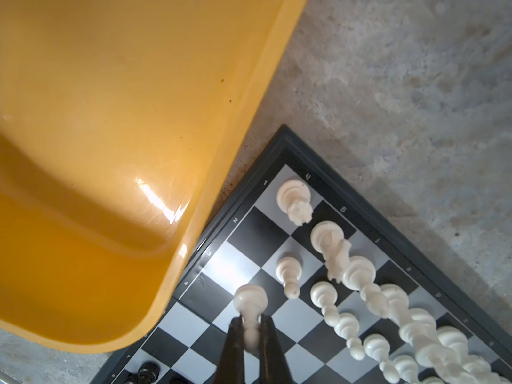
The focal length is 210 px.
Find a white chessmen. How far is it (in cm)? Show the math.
Location: (292, 195)
Edges: (278, 205), (310, 200)
Apparent size = √((310 - 278)² + (205 - 200)²) = 32 px
Actual size ≈ 1.7 cm
Distance = focal length × actual size / apparent size = 210 × 1.7 / 32 = 11.2 cm
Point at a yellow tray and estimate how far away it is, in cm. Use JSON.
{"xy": [108, 95], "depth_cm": 12.7}
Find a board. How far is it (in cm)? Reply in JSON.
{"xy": [249, 235], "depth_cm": 12.9}
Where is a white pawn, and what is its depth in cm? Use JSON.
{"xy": [324, 295], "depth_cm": 12.8}
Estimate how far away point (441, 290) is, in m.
0.132
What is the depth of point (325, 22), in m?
0.113
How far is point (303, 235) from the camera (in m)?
0.127
